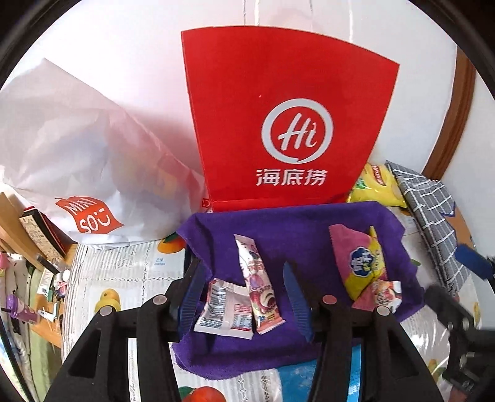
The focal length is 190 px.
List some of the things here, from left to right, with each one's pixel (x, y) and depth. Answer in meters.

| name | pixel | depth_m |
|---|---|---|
| white snack packet | [227, 310] | 0.192 |
| small pink snack packet | [267, 316] | 0.193 |
| red paper bag | [281, 117] | 0.175 |
| purple cloth | [300, 235] | 0.281 |
| pink yellow candy bag | [359, 260] | 0.195 |
| pink snack stick package | [365, 301] | 0.181 |
| yellow chip bag | [376, 182] | 0.307 |
| small pink snack packet | [388, 294] | 0.150 |

